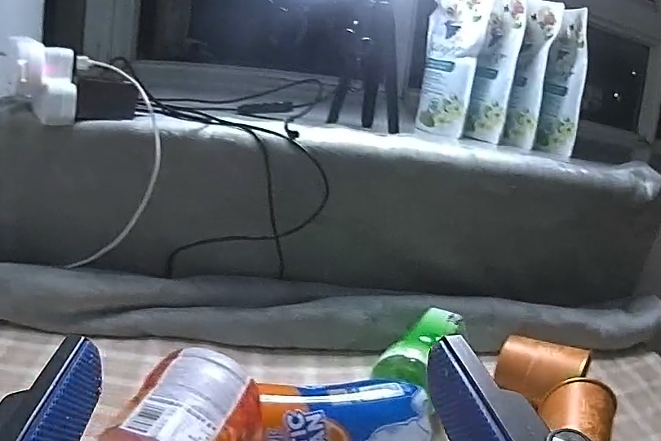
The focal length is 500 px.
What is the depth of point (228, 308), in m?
0.473
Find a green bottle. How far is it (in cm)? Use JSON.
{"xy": [403, 363], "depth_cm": 36.9}
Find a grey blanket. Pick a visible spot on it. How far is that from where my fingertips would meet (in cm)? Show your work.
Where the fingertips would meet: pixel (264, 339), depth: about 13.1 cm
Grey blanket: pixel (226, 311), depth: about 46.9 cm
Forward = object depth - fingertip depth = 46.9 - 13.1 = 33.8 cm
Right of the fingertips: about -3.7 cm
Down from the fingertips: about 6.3 cm
Total distance = sqrt(forward^2 + right^2 + down^2) = sqrt(33.8^2 + (-3.7)^2 + 6.3^2) = 34.6 cm
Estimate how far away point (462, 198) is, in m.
0.481
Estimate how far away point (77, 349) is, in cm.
10.3
